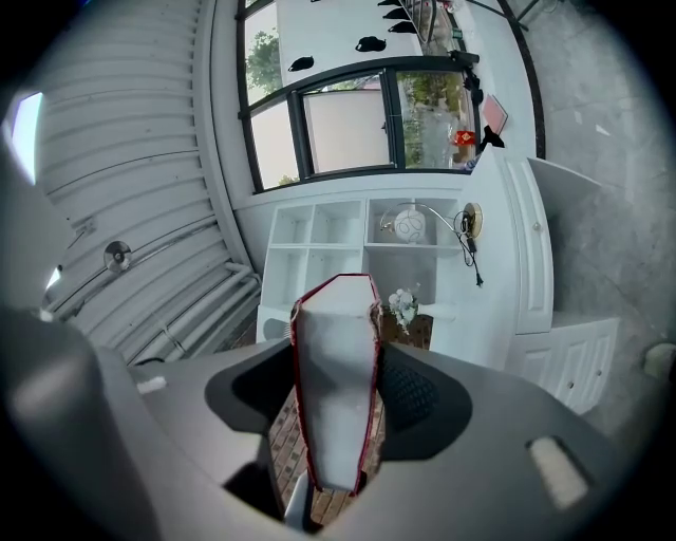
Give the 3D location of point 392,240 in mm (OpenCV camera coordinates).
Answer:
(366, -173, 1048)

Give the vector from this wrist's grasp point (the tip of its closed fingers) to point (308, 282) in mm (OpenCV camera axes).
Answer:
(-170, 48, 844)

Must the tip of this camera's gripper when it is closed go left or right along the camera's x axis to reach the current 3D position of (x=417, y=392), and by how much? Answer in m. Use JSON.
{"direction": "right", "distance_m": 0.040}

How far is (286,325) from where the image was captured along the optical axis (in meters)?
0.90

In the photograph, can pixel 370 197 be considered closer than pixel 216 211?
Yes

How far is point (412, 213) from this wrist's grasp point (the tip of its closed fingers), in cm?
60.8

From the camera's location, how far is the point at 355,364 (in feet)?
0.26

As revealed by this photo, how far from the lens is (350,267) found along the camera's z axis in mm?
1078

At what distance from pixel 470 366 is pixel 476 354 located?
0.66m

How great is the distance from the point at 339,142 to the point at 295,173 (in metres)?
0.56

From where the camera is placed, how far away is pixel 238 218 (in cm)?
157.5

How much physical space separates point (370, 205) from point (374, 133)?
2.852 feet

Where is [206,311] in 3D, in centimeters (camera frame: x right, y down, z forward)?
(-118.3, 40.8, 117.2)

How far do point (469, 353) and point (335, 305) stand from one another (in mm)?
737

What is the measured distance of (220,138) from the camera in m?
1.14

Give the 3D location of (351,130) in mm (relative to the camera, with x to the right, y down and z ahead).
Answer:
(114, -1204, 1172)

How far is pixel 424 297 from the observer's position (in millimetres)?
924

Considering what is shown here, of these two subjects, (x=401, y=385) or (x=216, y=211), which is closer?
(x=401, y=385)

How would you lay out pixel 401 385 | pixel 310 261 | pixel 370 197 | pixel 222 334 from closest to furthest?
pixel 401 385 < pixel 370 197 < pixel 310 261 < pixel 222 334

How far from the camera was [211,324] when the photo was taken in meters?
1.15

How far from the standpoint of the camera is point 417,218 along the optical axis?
22.14 inches

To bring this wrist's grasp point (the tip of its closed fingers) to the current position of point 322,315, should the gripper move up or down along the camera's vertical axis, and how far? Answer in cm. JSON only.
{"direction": "up", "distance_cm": 2.7}

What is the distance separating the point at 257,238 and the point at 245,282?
0.51 metres

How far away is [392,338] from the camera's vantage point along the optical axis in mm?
1183

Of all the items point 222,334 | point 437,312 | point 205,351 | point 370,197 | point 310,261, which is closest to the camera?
point 437,312

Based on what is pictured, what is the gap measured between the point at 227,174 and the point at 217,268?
104.9 centimetres

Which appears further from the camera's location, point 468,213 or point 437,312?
point 437,312
